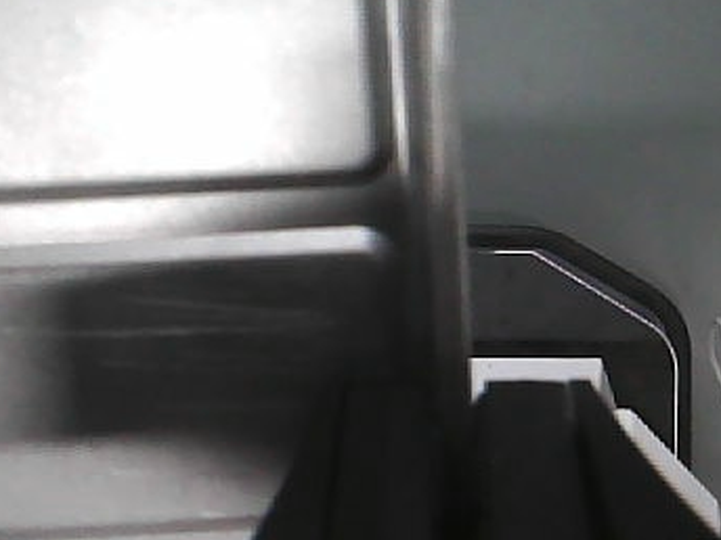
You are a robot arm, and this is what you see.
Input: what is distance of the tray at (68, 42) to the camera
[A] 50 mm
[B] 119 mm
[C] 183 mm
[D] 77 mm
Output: B
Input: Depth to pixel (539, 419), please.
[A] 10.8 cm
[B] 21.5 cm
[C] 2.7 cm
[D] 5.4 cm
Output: A
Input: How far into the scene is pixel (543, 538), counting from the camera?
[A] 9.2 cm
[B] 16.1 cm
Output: A
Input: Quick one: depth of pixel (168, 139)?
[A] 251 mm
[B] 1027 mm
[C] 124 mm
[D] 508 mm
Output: C
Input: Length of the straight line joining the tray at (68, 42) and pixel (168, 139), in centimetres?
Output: 1.6 cm
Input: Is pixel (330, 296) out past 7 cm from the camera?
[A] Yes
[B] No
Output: A
